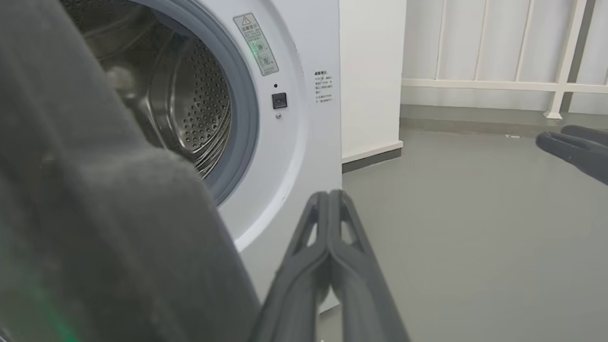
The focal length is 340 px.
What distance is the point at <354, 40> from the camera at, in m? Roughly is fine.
approx. 1.16 m
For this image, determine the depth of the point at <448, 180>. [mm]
approx. 1181 mm
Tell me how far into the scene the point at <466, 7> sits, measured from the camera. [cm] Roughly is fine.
approx. 144 cm
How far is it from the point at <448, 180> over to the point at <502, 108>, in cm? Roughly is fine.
approx. 68 cm
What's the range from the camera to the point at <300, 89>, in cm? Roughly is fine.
approx. 50 cm
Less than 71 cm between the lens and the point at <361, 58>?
nope
